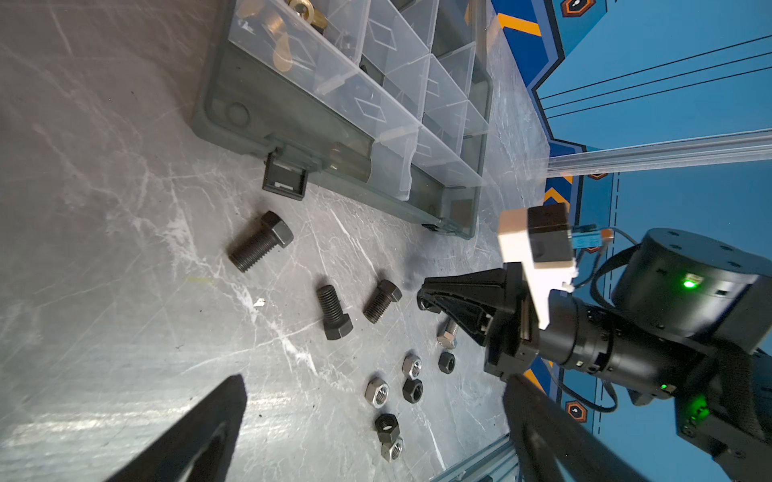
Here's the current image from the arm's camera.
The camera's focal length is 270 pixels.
What is the separation between the fingertips and the black nut at (387, 427)? Reply in plain English.
Close to 25.8 cm.

if the hand moves 5 cm straight ahead, does it still fall short of the black bolt at (274, 235)
yep

In the picture from the camera on the wrist, what's the up/down difference between the black bolt at (274, 235) and the gripper's direction line? Reply in plain English.
Just 0.6 cm up.

